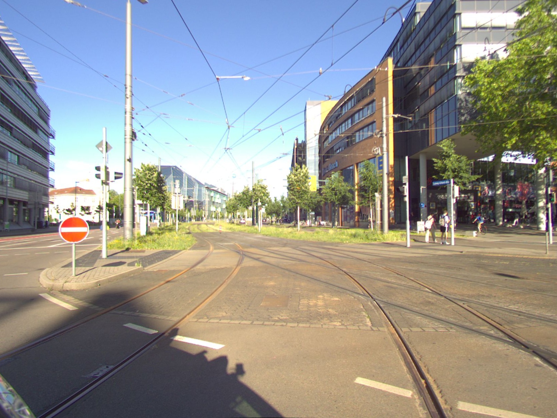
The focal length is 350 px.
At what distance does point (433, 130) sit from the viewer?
40.7m

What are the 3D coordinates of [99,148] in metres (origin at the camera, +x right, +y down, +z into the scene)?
(-6.45, -2.12, 12.25)

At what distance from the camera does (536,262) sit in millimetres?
9752

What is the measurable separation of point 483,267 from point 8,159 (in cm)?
5645

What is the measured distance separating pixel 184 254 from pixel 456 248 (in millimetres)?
10962

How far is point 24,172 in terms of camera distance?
52112mm

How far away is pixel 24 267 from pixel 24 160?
5281 cm

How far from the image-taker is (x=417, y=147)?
4658 cm

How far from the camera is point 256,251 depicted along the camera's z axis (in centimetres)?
1491

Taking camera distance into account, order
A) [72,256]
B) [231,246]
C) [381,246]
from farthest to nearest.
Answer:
[231,246] → [381,246] → [72,256]

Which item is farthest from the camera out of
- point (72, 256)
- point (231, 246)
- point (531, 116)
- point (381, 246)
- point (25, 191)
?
point (25, 191)

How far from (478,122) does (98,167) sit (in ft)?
95.6

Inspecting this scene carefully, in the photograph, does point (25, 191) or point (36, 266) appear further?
point (25, 191)

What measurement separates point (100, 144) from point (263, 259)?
7024 millimetres

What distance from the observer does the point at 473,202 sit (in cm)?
4855

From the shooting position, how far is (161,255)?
1313 centimetres

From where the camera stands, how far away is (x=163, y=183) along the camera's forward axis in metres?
29.8

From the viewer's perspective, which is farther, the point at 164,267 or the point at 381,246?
the point at 381,246

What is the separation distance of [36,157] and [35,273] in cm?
6195

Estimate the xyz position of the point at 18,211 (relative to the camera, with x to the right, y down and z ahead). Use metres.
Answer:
(-39.13, 0.35, 51.16)

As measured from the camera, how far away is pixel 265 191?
4332cm

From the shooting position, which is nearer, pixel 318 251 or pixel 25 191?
pixel 318 251

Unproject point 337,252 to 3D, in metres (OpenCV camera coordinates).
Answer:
(2.28, 1.65, 13.55)
